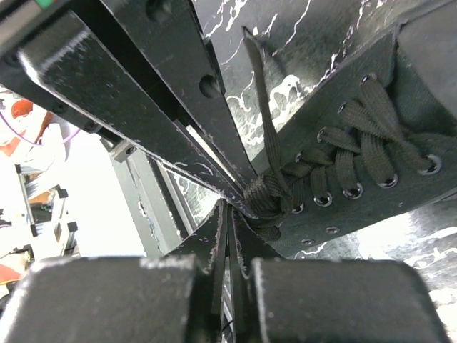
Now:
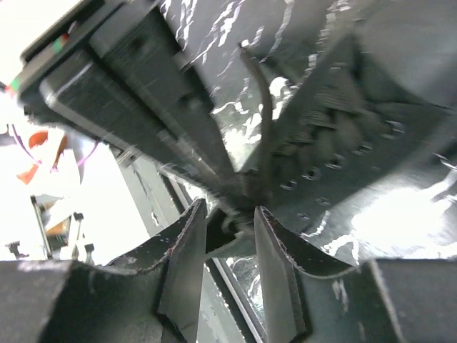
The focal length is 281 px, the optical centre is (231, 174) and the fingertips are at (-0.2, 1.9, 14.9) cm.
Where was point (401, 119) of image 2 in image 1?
[443, 155]
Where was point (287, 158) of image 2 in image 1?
[298, 179]
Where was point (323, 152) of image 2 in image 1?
[341, 178]
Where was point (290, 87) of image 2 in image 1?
[302, 89]
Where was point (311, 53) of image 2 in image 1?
[331, 53]
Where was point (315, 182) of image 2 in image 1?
[327, 209]
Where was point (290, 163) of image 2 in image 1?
[302, 185]
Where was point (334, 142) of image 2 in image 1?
[356, 169]
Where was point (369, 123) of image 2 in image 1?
[403, 155]
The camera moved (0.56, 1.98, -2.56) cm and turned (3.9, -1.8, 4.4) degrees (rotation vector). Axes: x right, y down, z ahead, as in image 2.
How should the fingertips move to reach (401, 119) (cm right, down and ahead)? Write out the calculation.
In image 1: (443, 155)
Lens distortion: small
With the camera's turn undone = (443, 155) rotated by (-3.9, 1.8, -4.4) degrees = (455, 157)
Parallax in x = 455 − 401 = 54 px
Pixels from centre = 455 − 231 = 224 px
Depth = (focal length × move right − pixels from centre × move ahead) / parallax = (281 × 0.56 − 224 × (-2.56)) / 54 = (157.36 − (-573.44)) / 54 = 730.8 / 54 = 13.5 cm
Right of the camera = (x − centre x) × depth / focal length = (401 − 231) × 13.5 / 281 = 8.2 cm
Down from the camera = (y − centre y) × depth / focal length = (119 − 174) × 13.5 / 281 = -2.6 cm
From the fingertips = (right, down, depth) − fingertips = (8.2, -2.6, 13.5) − (-0.2, 1.9, 14.9) = (8.4, -4.5, -1.4) cm
Between the fingers? no
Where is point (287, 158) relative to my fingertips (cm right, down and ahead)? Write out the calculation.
In image 1: (298, 179)
Lens distortion: small
With the camera's turn undone = (298, 179) rotated by (-3.9, 1.8, -4.4) degrees = (309, 193)
Parallax in y = 193 − 158 = 35 px
Pixels from centre = 193 − 174 = 19 px
Depth = (focal length × move down − pixels from centre × move ahead) / parallax = (281 × 1.98 − 19 × (-2.56)) / 35 = (556.38 − (-48.64)) / 35 = 605.02 / 35 = 17.3 cm
Right of the camera = (x − centre x) × depth / focal length = (287 − 231) × 17.3 / 281 = 3.4 cm
Down from the camera = (y − centre y) × depth / focal length = (158 − 174) × 17.3 / 281 = -1.0 cm
From the fingertips = (right, down, depth) − fingertips = (3.4, -1.0, 17.3) − (-0.2, 1.9, 14.9) = (3.6, -2.9, 2.4) cm
Between the fingers? no
